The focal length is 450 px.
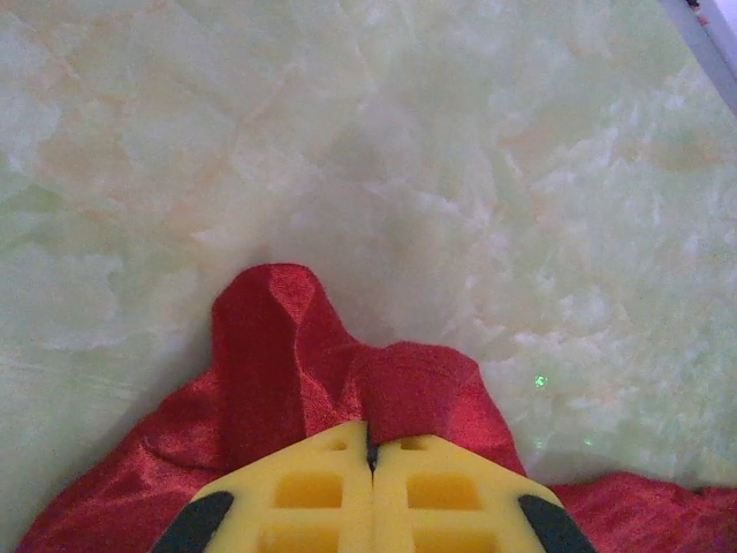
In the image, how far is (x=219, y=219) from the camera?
0.150 meters

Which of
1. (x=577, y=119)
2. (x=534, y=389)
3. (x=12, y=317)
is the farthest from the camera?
(x=534, y=389)

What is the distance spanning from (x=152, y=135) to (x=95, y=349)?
6.9cm

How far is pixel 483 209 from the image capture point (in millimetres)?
203

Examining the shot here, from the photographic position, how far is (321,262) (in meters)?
0.170

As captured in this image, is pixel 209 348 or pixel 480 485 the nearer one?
pixel 480 485

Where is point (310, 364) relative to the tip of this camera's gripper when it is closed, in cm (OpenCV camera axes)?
(-1.9, -0.2, 4.7)

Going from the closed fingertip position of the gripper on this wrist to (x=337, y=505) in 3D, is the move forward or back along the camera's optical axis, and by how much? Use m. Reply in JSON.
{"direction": "back", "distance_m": 0.025}

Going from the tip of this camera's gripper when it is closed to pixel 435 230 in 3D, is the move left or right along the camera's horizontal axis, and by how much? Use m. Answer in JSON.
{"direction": "right", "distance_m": 0.028}

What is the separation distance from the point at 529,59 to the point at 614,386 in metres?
0.204

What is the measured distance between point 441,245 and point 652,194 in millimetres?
153

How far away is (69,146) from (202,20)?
54 mm

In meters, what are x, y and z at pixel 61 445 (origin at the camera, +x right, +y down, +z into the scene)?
(-0.097, 0.053, 0.141)

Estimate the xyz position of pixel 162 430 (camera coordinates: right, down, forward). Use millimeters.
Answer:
(-65, 49, 143)

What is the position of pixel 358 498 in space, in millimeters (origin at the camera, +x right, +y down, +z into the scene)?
(-1, 31, 63)

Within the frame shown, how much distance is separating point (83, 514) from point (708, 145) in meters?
0.364

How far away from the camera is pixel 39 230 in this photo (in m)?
0.127

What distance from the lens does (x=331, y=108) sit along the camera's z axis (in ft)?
0.526

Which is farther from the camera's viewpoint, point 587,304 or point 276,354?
point 587,304

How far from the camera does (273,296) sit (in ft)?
0.481

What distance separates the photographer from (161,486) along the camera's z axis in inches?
5.65

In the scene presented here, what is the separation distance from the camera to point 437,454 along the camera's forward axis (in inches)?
2.95

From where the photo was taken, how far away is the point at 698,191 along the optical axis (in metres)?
0.283

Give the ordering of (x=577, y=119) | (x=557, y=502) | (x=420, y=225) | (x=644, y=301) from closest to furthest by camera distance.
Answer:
1. (x=557, y=502)
2. (x=420, y=225)
3. (x=577, y=119)
4. (x=644, y=301)

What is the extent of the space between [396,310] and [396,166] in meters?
0.059

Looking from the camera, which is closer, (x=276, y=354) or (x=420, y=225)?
(x=276, y=354)

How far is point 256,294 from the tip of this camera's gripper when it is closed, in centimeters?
7.1
